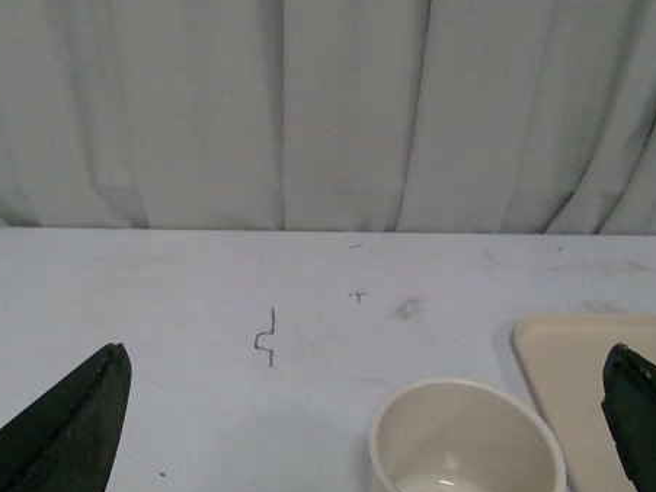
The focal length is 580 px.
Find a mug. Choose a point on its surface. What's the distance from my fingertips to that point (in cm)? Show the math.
Where the fingertips would meet: pixel (353, 349), depth ≈ 10.2 cm
Mug: pixel (464, 481), depth ≈ 36.2 cm
Ahead = object depth - fingertip depth = 36.2 - 10.2 = 26.0 cm
Right of the fingertips ≈ 9.3 cm
Down from the fingertips ≈ 13.8 cm
Straight-line distance = √(ahead² + right² + down²) = √(26.0² + 9.3² + 13.8²) = 30.9 cm
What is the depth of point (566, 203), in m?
0.590
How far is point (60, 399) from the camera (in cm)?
8.2
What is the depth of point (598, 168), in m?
0.556
